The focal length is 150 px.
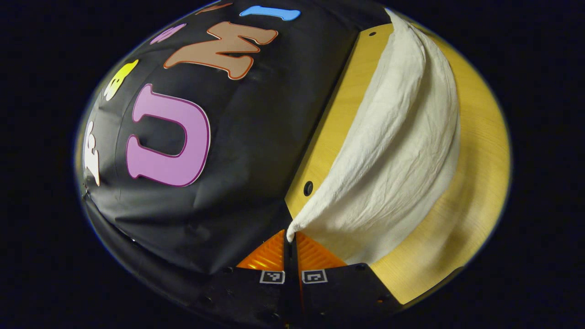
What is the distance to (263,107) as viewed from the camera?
38.2cm

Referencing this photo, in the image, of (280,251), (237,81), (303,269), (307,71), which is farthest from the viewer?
(307,71)

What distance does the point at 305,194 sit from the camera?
1.563 feet

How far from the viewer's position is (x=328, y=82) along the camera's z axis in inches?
16.84

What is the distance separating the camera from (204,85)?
0.283 m

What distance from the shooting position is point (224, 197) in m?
0.434

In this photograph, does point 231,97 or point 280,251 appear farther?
point 231,97

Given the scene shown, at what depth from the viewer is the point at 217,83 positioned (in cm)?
29.8

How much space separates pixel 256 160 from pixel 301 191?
19.7 centimetres

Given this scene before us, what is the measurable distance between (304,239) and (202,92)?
1.402 feet

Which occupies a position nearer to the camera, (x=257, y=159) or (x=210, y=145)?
(x=210, y=145)

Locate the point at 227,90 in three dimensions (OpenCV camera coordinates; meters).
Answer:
(-0.172, -0.238, 0.319)

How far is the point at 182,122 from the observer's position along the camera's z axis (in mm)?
293

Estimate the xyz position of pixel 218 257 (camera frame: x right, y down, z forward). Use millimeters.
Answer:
(-285, 400, 418)

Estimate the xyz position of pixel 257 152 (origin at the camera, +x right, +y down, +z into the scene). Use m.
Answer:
(-0.100, -0.050, 0.431)

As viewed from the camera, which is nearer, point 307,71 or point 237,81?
point 237,81

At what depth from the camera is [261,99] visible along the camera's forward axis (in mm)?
371

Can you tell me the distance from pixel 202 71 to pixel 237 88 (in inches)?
5.16

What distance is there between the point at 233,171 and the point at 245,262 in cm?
37.7

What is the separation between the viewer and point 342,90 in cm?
44.6

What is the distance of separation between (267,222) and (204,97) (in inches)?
21.03

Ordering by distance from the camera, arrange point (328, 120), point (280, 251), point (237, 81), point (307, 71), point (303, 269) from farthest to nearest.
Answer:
1. point (328, 120)
2. point (307, 71)
3. point (237, 81)
4. point (280, 251)
5. point (303, 269)

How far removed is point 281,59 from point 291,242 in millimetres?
512
